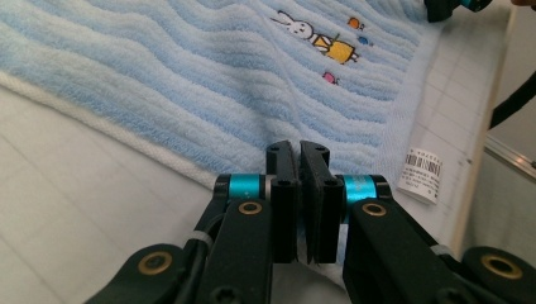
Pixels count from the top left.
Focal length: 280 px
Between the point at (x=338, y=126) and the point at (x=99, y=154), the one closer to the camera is the point at (x=99, y=154).
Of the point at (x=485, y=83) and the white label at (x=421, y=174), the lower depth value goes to the white label at (x=421, y=174).
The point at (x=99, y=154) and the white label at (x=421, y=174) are 14.7 cm apart.
